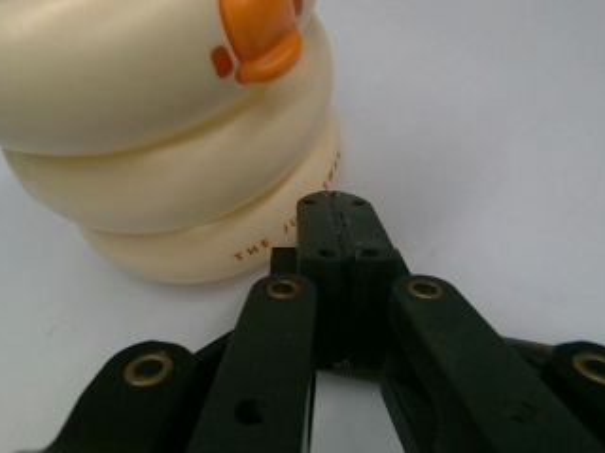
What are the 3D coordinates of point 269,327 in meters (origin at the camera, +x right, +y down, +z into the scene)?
(-0.005, 0.015, 0.061)

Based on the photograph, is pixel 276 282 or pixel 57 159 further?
pixel 57 159

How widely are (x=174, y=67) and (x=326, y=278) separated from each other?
0.049 meters

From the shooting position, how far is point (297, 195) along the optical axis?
0.127 metres

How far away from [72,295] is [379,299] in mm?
125

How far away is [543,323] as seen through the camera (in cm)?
12.2

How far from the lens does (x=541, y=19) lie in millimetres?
198

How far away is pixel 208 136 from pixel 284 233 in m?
0.045

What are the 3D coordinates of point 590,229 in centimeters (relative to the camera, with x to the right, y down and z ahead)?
(9.6, 0.1, 13.6)

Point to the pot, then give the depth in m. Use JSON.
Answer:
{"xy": [137, 123], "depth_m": 0.082}

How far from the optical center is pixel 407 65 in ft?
0.634

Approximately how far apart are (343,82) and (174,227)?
0.386ft

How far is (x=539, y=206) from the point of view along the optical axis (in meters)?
0.143

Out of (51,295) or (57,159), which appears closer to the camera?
(57,159)

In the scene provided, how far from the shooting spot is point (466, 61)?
189mm

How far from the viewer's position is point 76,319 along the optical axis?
146 millimetres

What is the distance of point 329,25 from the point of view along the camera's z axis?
8.65 inches

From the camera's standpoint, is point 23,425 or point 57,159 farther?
point 23,425
